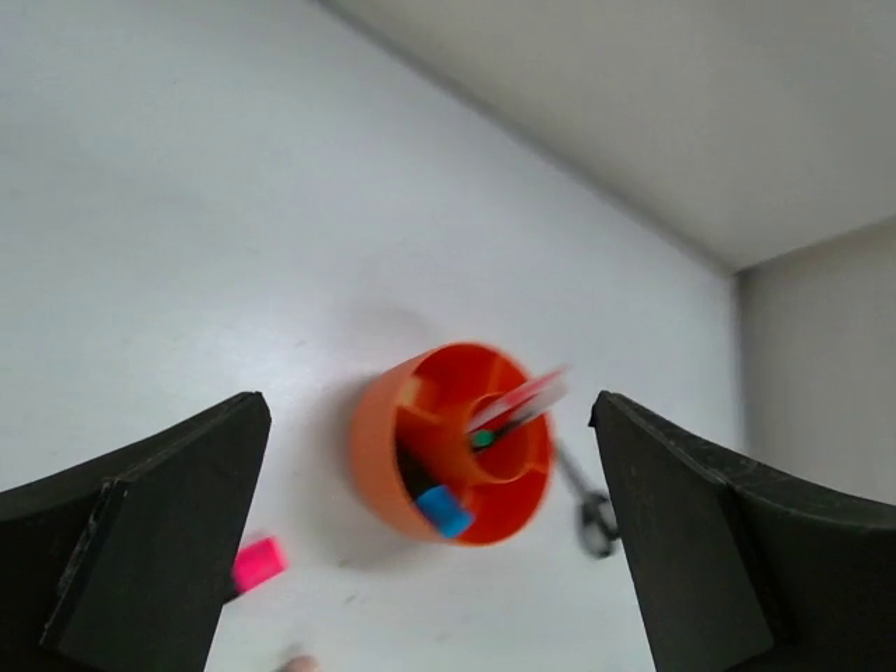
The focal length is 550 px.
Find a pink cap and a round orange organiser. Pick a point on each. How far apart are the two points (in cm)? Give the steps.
Pink cap: pixel (259, 563), depth ≈ 36.5 cm
Round orange organiser: pixel (417, 423), depth ≈ 38.3 cm
Difference across the image ≈ 14.0 cm
Depth difference = 38.3 - 36.5 = 1.8 cm
Total distance = sqrt(difference across the image^2 + depth difference^2) = sqrt(14.0^2 + 1.8^2) = 14.1 cm
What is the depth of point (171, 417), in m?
0.37
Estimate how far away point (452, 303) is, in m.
0.53
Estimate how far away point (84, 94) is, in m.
0.39
